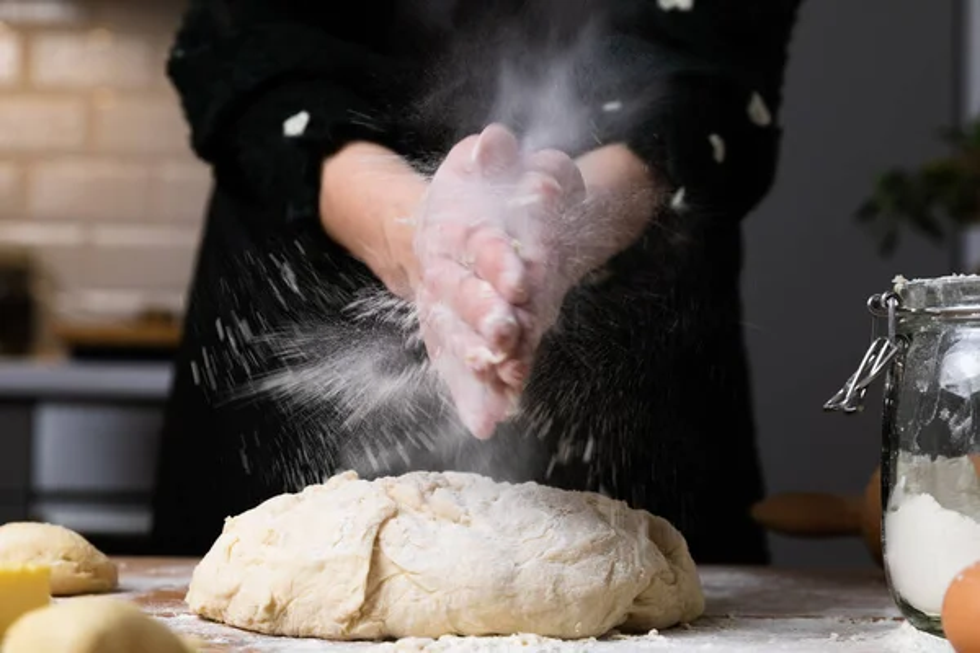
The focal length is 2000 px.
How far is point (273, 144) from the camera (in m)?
1.323
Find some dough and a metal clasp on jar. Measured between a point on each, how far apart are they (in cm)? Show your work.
Dough: pixel (446, 560), depth ~ 99.0 cm
Metal clasp on jar: pixel (871, 358), depth ~ 100.4 cm
Offset in the image plane ~ 23.5 cm
Depth offset = 100.4 - 99.0 = 1.4 cm
Total distance = sqrt(offset in the image plane**2 + depth offset**2) = sqrt(23.5**2 + 1.4**2) = 23.5 cm
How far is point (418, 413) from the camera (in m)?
1.189
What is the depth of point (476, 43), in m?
1.254
